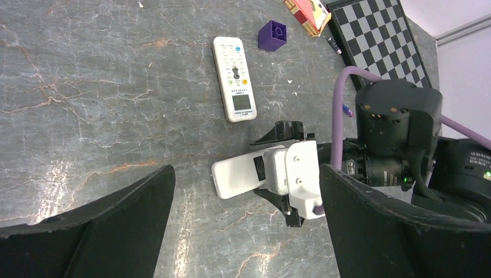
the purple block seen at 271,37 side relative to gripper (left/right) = right
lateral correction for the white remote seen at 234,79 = 1.9 centimeters to the left
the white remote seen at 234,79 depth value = 37.6 centimeters
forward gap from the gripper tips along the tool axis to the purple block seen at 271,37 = 30.0 centimeters
